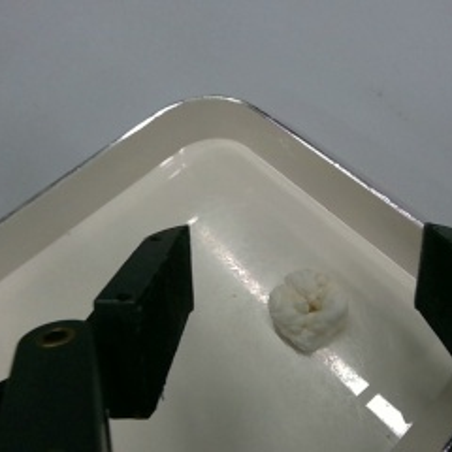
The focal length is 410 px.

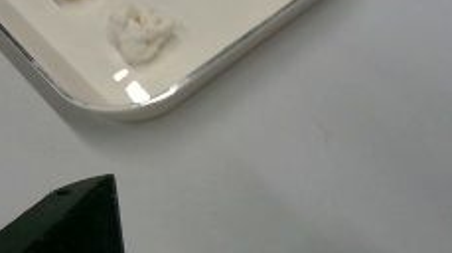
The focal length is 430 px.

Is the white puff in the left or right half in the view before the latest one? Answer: Right.
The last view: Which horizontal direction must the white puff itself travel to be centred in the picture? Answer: Right.
